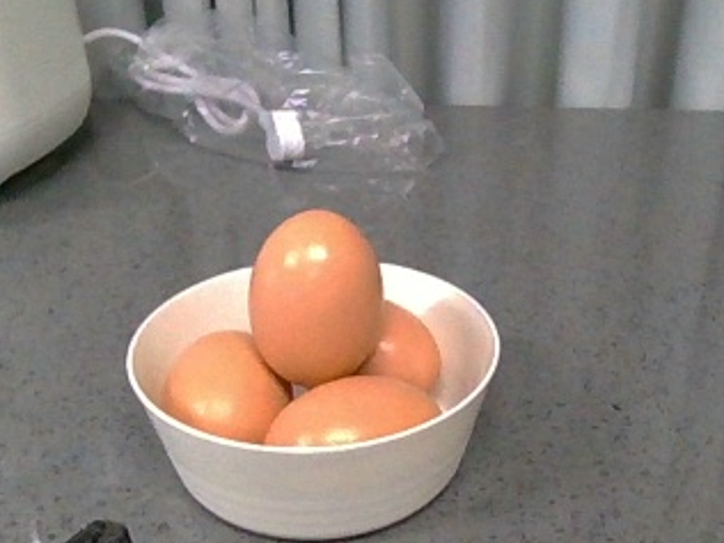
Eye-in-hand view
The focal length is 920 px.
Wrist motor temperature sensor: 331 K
The point at 470,326 or the round white bowl near 310,486: which one is nearer the camera?
the round white bowl near 310,486
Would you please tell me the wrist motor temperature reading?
The wrist motor temperature reading is 331 K.
Depth check: which is nearer the camera, the point at 452,234 or the point at 315,360?
the point at 315,360
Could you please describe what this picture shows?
The picture shows a white bowl holding four brown eggs on a speckled grey surface, with a clear plastic bag and a white cable behind it and part of a pale rounded object at the left edge.
